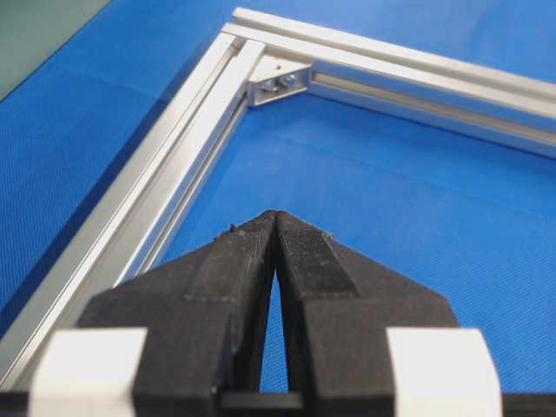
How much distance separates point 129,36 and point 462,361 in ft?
0.981

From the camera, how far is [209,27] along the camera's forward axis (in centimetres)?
33.0

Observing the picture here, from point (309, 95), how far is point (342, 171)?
0.055 meters

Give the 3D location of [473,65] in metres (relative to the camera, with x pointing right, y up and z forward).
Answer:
(0.105, 0.071, 0.281)

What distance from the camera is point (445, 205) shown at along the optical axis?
0.825 feet

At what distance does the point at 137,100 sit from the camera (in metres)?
0.284

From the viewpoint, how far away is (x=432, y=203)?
9.90 inches

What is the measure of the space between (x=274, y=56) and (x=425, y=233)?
0.386ft

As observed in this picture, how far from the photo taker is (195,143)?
0.227m

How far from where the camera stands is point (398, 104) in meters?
0.279

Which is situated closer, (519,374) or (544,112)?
(519,374)

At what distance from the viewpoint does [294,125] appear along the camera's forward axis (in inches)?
10.95

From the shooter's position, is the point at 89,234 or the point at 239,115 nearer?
the point at 89,234

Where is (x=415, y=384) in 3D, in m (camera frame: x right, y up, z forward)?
(0.016, -0.020, 0.061)

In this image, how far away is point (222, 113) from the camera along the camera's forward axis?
0.242 meters

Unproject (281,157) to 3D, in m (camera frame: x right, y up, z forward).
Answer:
(0.006, 0.022, 0.263)

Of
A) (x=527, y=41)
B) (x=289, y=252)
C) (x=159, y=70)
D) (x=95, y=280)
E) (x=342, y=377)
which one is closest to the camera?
(x=342, y=377)

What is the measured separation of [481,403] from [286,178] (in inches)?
7.82

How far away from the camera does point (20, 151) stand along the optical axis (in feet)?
0.844

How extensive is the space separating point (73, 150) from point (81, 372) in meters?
0.214

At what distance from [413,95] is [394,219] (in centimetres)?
7.3

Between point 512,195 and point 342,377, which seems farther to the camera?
point 512,195

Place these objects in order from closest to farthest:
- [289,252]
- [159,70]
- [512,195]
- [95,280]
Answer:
[289,252] → [95,280] → [512,195] → [159,70]
